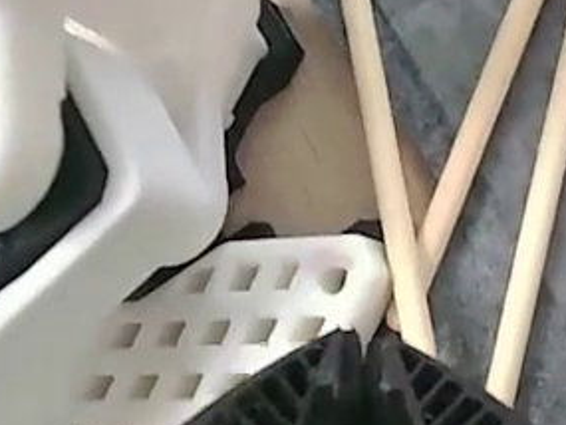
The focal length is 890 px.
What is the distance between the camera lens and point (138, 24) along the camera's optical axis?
0.473 feet

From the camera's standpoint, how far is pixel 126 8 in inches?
5.56

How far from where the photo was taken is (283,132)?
0.611ft

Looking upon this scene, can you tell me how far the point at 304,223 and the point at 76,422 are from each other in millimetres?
55

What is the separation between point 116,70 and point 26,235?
0.092 feet

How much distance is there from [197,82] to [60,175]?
39mm

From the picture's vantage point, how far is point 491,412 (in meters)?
0.106

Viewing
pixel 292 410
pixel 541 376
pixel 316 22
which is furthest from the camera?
pixel 316 22

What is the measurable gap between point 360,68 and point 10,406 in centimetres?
8.5

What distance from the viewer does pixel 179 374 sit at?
0.164 m

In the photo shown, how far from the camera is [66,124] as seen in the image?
0.125 meters

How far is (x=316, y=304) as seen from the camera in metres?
0.155

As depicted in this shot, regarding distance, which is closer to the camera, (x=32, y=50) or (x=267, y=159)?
(x=32, y=50)

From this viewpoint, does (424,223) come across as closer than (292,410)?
No

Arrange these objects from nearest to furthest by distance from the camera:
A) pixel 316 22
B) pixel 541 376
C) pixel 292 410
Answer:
pixel 292 410, pixel 541 376, pixel 316 22

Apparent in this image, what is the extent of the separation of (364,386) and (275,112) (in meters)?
0.079

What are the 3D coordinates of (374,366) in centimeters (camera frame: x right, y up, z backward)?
(1.2, -2.1, -12.3)

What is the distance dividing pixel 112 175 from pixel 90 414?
0.062 meters

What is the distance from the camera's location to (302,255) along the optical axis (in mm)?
159

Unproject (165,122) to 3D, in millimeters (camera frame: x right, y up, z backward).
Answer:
(-17, 14, -141)

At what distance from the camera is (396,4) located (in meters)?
0.174

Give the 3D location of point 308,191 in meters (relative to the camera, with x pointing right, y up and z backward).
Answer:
(0.005, 0.004, -0.182)

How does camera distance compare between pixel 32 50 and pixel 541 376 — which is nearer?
pixel 32 50
